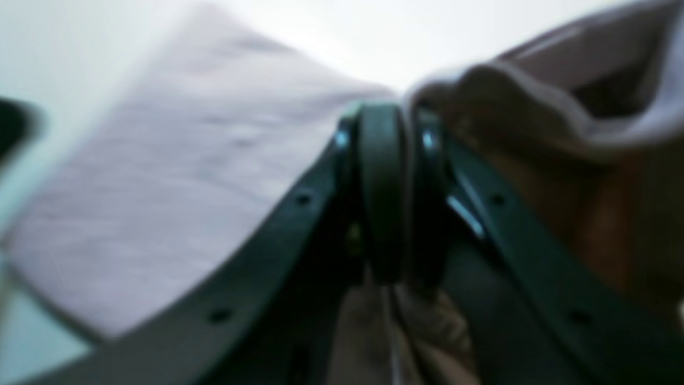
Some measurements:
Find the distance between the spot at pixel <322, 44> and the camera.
32.5 centimeters
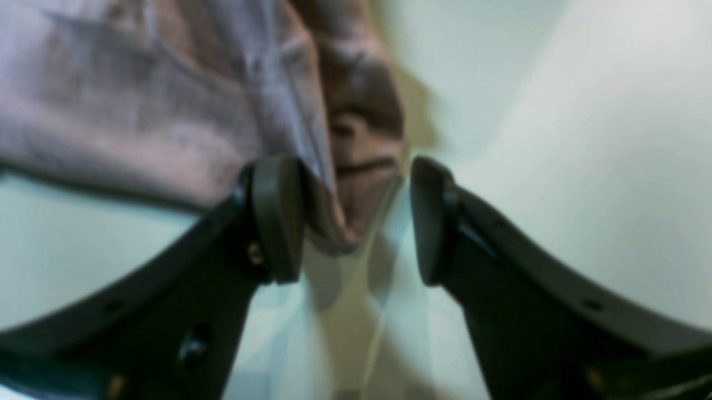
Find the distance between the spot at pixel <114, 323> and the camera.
4.9 centimeters
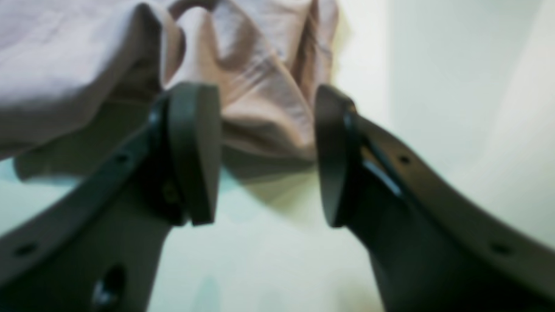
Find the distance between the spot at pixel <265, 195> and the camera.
20.0 centimeters
